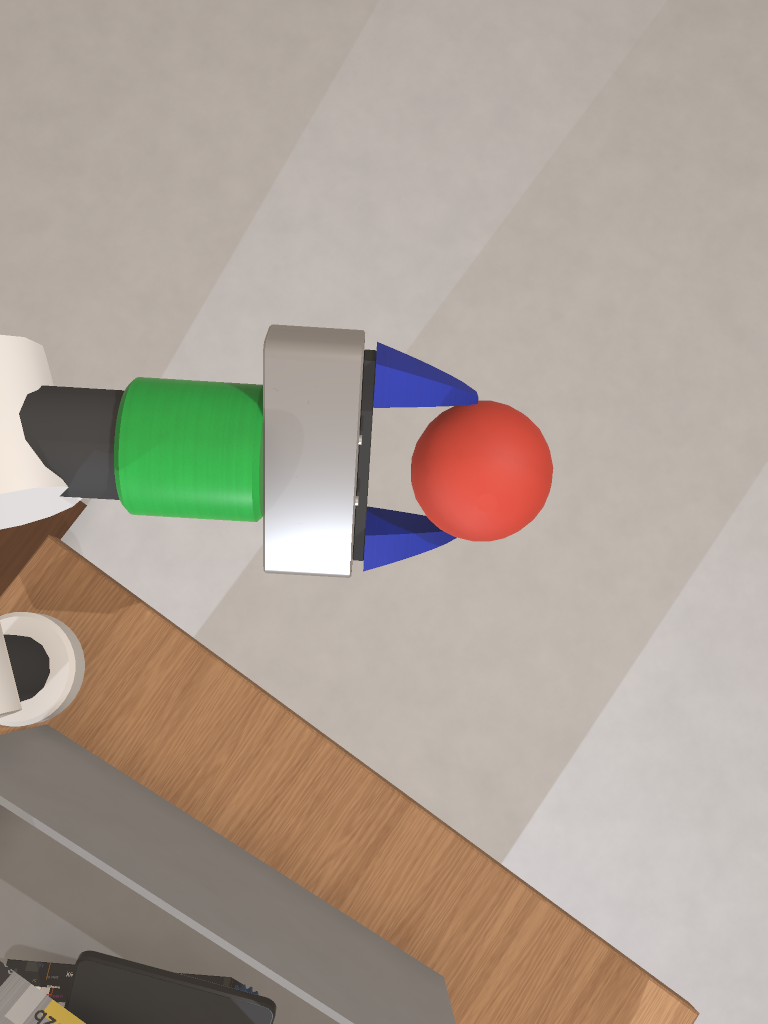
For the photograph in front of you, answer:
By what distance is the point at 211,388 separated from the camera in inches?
17.69

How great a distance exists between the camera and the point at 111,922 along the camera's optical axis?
774 mm

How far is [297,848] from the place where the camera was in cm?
79.0

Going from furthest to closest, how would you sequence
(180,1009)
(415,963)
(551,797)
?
(551,797) → (415,963) → (180,1009)

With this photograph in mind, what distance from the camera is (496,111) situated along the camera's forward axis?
5.465 feet

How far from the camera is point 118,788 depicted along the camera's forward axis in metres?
0.743

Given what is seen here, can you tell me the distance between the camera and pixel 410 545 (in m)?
0.482

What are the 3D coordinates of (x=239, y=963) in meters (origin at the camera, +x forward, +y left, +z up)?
(0.772, 0.121, -0.377)

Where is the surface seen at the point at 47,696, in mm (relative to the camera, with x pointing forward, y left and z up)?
(770, 280, -153)

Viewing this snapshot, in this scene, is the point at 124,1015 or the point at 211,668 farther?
the point at 211,668

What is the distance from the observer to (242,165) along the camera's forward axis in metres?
1.638

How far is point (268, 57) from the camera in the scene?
1670 mm

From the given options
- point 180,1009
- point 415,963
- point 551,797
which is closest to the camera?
point 180,1009

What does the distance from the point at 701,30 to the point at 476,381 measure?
2.604 ft

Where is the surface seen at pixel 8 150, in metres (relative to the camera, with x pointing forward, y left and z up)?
(1.631, 0.662, 0.637)

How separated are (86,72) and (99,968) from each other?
1.539m

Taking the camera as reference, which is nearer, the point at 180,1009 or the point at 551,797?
the point at 180,1009

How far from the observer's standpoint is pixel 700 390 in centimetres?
159.6

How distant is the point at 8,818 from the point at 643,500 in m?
1.122

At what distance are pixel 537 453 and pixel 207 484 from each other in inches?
6.21

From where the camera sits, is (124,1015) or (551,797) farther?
(551,797)

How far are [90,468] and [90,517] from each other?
114.8 cm

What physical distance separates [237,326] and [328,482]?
119.7cm
